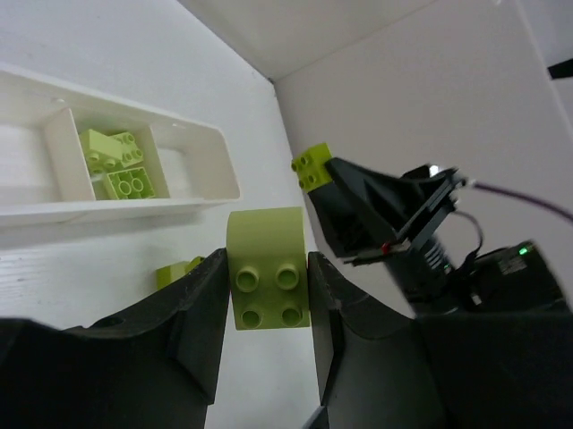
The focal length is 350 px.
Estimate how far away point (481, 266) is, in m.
0.30
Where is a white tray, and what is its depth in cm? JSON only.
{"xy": [47, 188], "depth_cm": 27.4}
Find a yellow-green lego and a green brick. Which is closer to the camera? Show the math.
Yellow-green lego: at (311, 172), depth ≈ 28.3 cm
Green brick: at (132, 156), depth ≈ 33.2 cm
Depths: 28.3 < 33.2
Closer: yellow-green lego
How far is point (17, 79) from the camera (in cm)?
22.4
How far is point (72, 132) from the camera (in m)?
0.27
